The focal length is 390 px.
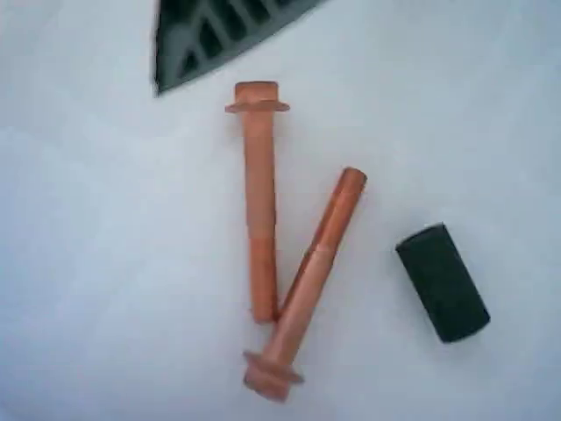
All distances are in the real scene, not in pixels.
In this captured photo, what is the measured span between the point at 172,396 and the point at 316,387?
0.332ft

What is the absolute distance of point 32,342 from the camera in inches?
10.83

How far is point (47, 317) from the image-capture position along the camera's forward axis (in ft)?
0.908

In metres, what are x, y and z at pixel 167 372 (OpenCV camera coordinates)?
(-0.086, 0.114, 0.279)

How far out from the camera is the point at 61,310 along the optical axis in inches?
10.94

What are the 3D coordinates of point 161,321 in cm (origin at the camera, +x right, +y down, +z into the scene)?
(-9.1, 7.9, 28.2)

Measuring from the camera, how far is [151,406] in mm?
277

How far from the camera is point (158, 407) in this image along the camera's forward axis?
277 mm

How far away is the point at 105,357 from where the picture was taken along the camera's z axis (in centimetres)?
27.8

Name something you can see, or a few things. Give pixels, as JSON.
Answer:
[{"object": "black sleeve", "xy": [440, 281]}]

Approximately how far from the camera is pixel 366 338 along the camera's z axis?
11.35 inches

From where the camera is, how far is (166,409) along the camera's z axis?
0.277 metres
